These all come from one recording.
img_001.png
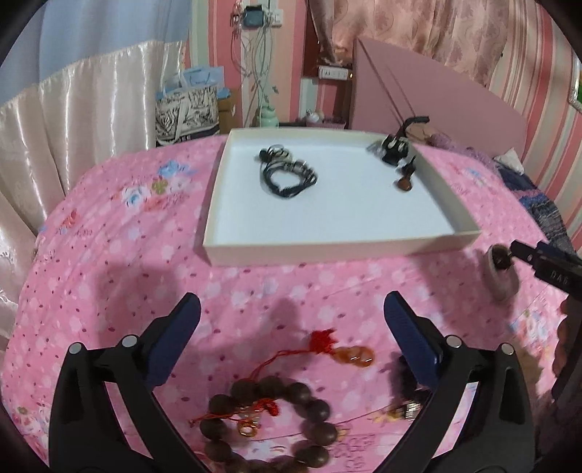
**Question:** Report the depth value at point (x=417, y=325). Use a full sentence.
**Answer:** The image puts point (x=417, y=325) at a depth of 0.074 metres.

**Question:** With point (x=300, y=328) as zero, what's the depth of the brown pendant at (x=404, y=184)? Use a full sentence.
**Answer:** In this image, the brown pendant at (x=404, y=184) is behind point (x=300, y=328) by roughly 0.133 metres.

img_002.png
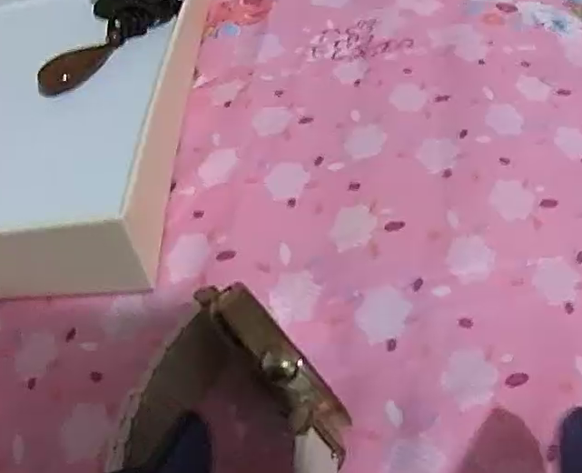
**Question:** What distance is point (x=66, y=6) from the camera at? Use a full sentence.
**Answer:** Looking through the camera, point (x=66, y=6) is about 0.305 metres away.

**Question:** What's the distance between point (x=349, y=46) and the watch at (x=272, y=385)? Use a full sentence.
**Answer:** The real-world distance between point (x=349, y=46) and the watch at (x=272, y=385) is approximately 0.173 metres.

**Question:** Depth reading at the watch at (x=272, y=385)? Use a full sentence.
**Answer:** The watch at (x=272, y=385) is at a depth of 0.111 metres.

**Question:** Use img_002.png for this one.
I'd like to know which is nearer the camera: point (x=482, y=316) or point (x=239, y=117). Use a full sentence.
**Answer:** The nearer to the camera, of point (x=482, y=316) and point (x=239, y=117), is point (x=482, y=316).

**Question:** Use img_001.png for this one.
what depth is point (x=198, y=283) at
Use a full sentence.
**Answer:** From the lens, point (x=198, y=283) is about 0.191 metres away.

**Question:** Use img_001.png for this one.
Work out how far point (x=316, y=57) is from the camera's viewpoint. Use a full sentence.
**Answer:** The range from the camera to point (x=316, y=57) is 0.839 metres.

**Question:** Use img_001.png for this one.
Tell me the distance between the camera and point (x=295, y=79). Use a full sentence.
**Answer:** Point (x=295, y=79) sits 0.913 metres from the camera.

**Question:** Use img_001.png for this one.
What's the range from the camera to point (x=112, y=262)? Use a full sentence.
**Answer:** Relative to the camera, point (x=112, y=262) sits at a depth of 0.184 metres.

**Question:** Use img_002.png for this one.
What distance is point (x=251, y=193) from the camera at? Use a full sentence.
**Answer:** The camera sees point (x=251, y=193) at a depth of 0.187 metres.

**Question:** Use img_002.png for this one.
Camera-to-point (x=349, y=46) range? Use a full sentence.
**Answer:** The image puts point (x=349, y=46) at a depth of 0.238 metres.

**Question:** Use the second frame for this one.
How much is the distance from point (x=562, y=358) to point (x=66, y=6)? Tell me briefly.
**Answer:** Straight-line distance, point (x=562, y=358) to point (x=66, y=6): 0.323 metres.

